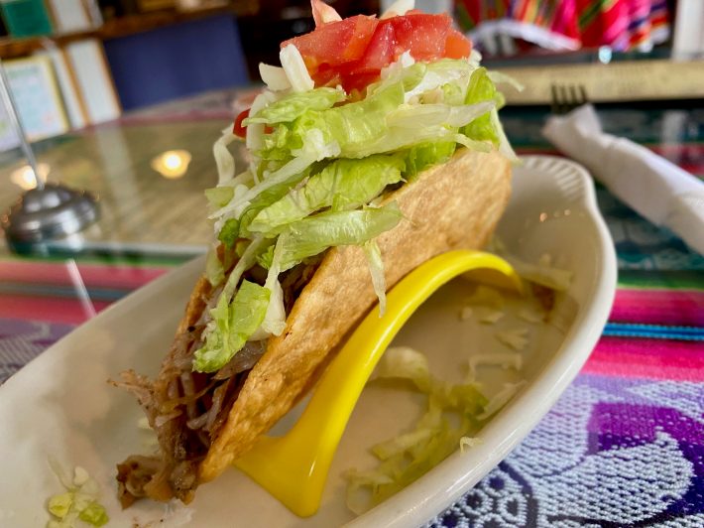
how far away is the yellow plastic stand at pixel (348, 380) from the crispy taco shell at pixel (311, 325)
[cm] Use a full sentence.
The distance separating the crispy taco shell at pixel (311, 325) and the yellow plastic stand at pixel (348, 380) is roughly 1.7 cm.
